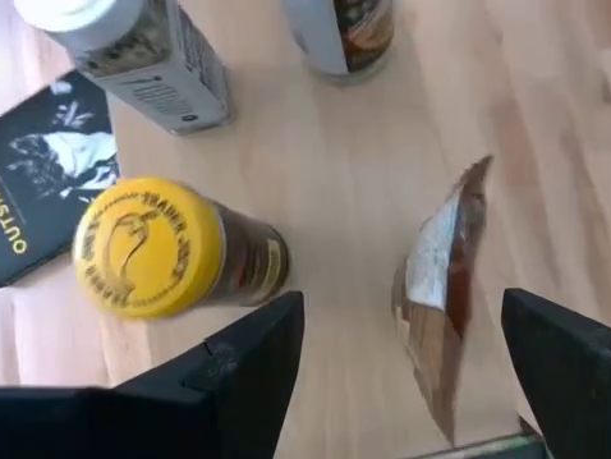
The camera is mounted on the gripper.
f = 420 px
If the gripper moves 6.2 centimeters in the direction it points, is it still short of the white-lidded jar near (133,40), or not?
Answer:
yes
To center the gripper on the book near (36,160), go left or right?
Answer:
left
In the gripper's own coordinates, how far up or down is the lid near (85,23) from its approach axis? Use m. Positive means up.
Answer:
0.077
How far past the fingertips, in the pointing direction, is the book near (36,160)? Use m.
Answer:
0.296
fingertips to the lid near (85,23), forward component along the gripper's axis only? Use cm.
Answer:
7.0
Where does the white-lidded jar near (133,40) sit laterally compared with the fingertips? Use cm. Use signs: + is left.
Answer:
10.2
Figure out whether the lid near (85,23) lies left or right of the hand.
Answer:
left
